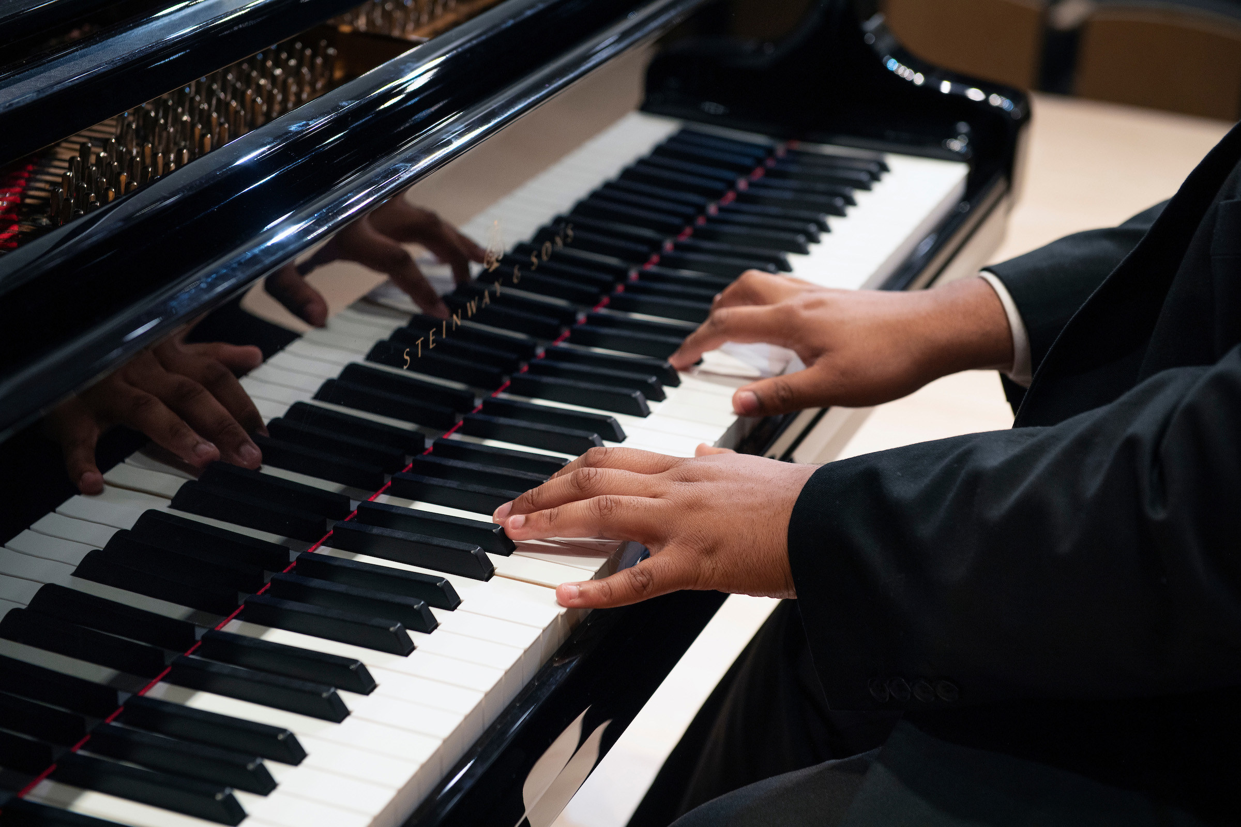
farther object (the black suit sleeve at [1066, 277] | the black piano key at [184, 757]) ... the black suit sleeve
